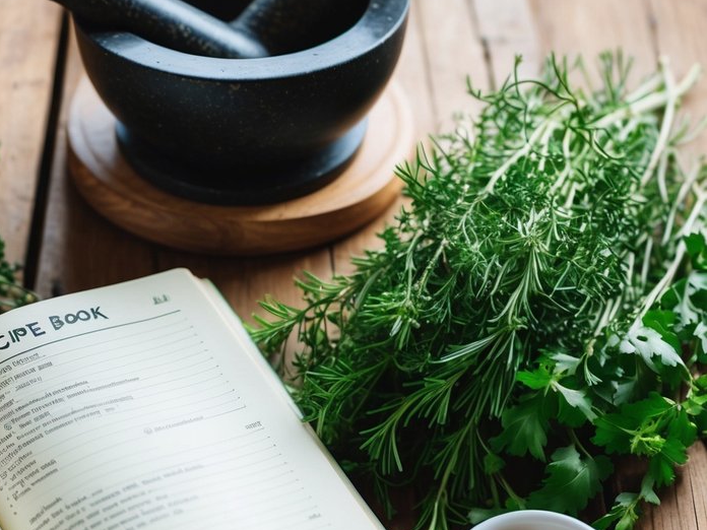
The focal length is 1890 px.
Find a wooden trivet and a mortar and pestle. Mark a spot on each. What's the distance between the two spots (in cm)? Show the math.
Wooden trivet: pixel (236, 220), depth: about 82.5 cm
Mortar and pestle: pixel (247, 35), depth: about 85.2 cm
Difference in the image plane: about 8.4 cm
Depth difference = 85.2 - 82.5 = 2.7 cm
Total distance = sqrt(difference in the image plane^2 + depth difference^2) = sqrt(8.4^2 + 2.7^2) = 8.8 cm
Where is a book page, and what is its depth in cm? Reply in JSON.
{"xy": [155, 481], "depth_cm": 70.0}
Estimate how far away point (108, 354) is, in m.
0.748
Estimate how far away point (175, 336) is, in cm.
76.3
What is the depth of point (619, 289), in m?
0.768
